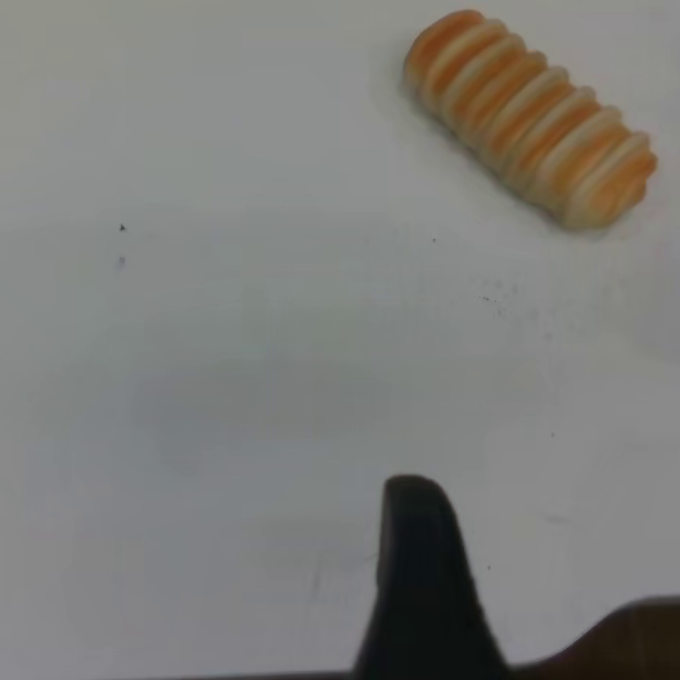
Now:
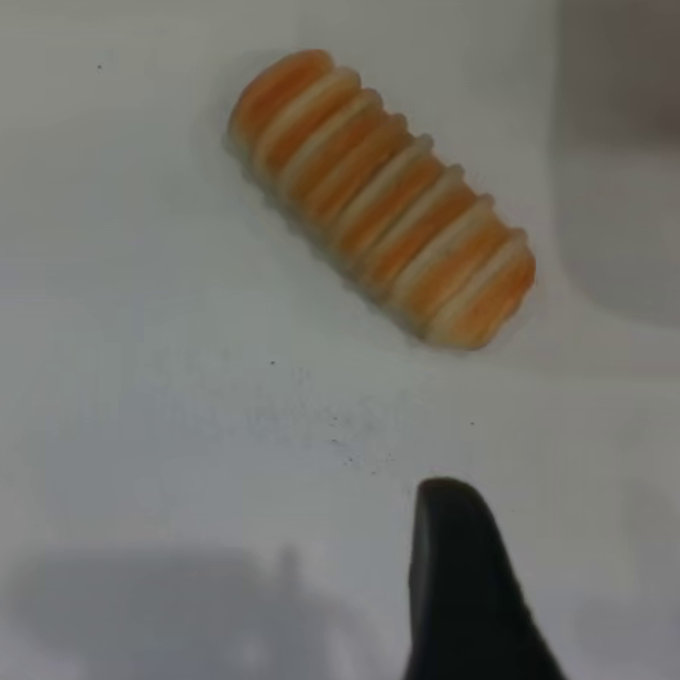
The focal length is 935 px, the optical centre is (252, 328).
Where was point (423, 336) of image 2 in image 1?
[562, 218]
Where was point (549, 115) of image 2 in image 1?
[666, 74]
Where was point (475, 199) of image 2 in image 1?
[602, 108]
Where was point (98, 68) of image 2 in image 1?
[301, 47]
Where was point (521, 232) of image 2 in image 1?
[645, 134]
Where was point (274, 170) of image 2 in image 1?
[438, 94]
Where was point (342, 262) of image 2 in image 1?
[494, 163]
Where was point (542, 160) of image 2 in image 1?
[662, 105]
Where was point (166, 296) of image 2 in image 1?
[351, 194]
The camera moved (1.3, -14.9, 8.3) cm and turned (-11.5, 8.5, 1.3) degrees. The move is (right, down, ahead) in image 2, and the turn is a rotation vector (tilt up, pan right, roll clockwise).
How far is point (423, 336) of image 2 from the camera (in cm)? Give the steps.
Match in image 1: (562, 218)
Lens distortion: small
Corrected for the turn = (562, 218) rotated by (11.5, -8.5, -1.3) degrees = (419, 23)
Shift in y = 23 - 336 = -313 px
Pixels from centre = 23 - 328 = -305 px
Depth = (focal length * move down - pixels from centre * move ahead) / shift = (935 * (-14.9) - (-305) * 8.3) / (-313) = (-13931.5 - (-2531.5)) / (-313) = -11400 / (-313) = 36.4 cm
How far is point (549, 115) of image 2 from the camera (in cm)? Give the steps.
Match in image 1: (666, 74)
Lens distortion: small
Corrected for the turn = (666, 74) rotated by (11.5, -8.5, -1.3) degrees = (526, -130)
Shift in y = -130 - 115 = -245 px
Pixels from centre = -130 - 328 = -458 px
Depth = (focal length * move down - pixels from centre * move ahead) / shift = (935 * (-14.9) - (-458) * 8.3) / (-245) = (-13931.5 - (-3801.4)) / (-245) = -10130.1 / (-245) = 41.3 cm
